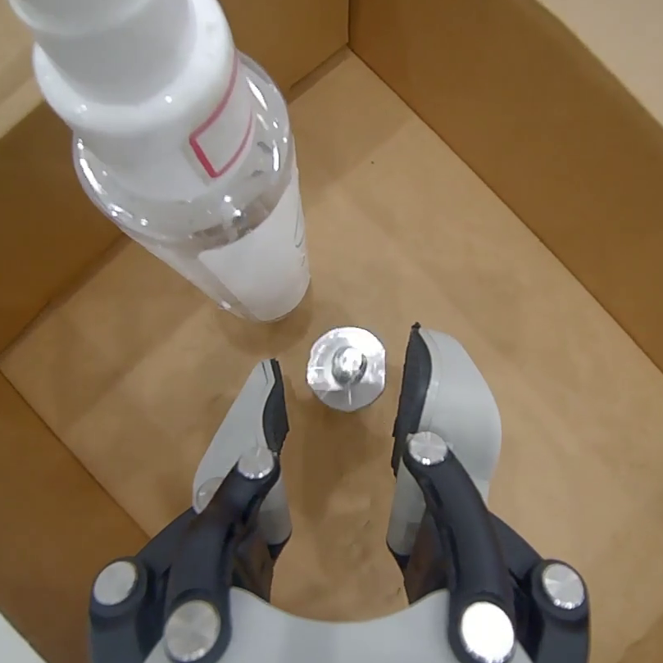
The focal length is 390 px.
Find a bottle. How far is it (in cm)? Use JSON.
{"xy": [183, 147], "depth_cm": 5.5}
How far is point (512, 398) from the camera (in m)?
0.162
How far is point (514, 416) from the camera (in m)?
0.161
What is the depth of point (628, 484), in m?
0.162
